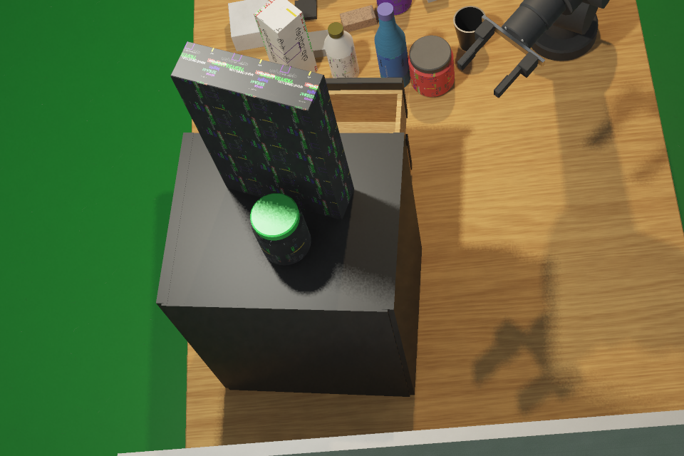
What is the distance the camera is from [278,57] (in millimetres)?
2064

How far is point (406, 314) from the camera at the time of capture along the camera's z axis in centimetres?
164.8

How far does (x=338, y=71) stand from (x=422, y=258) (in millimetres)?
431

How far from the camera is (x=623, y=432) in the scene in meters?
1.458

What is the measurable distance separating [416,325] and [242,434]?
0.364 m

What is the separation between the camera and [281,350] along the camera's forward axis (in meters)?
1.646

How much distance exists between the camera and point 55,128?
2932 mm

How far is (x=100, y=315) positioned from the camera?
2669mm

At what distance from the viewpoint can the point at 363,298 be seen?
1.462 meters

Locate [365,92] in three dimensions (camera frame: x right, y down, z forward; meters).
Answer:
(0.040, -0.236, 1.817)

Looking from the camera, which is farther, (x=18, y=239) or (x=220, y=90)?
(x=18, y=239)

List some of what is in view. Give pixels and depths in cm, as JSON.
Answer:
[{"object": "bottle", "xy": [340, 52], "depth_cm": 203.3}]

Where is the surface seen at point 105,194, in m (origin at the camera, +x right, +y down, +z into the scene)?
(-0.642, -0.090, 2.819)

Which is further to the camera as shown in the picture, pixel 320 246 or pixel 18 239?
pixel 18 239

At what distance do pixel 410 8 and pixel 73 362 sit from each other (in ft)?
4.020

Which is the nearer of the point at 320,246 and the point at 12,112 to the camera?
the point at 320,246

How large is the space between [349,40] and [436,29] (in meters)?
0.224

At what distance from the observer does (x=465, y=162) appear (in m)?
2.018
